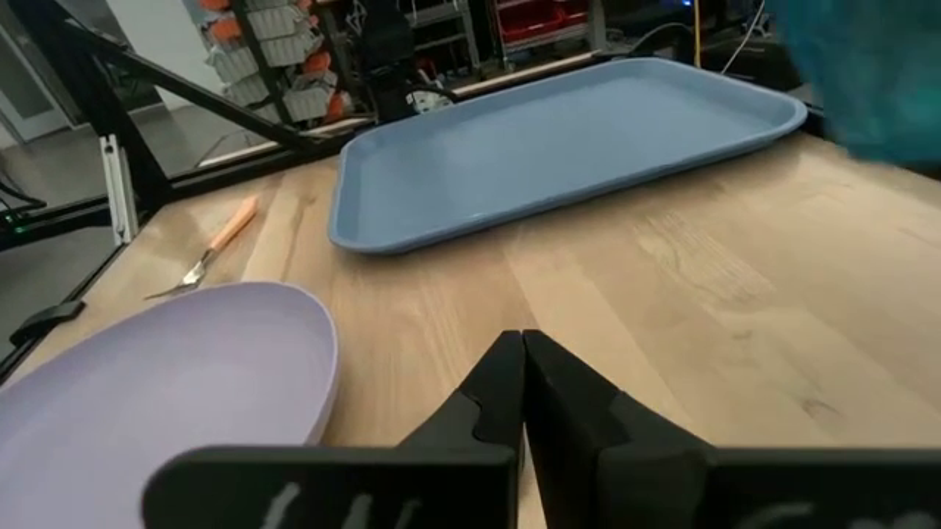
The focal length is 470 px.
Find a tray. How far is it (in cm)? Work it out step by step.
Position in the image: (560, 140)
Edges: (335, 205), (750, 85)
Apparent size = √((750 - 335)² + (205 - 85)²) = 432 px
Real size ≈ 42.7 cm
Depth = focal length × real size / apparent size = 470 × 42.7 / 432 = 46.5 cm
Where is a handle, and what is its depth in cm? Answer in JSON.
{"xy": [246, 212], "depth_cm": 53.7}
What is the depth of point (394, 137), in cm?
63.7
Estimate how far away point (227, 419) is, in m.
0.285
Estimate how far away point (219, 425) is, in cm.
28.2
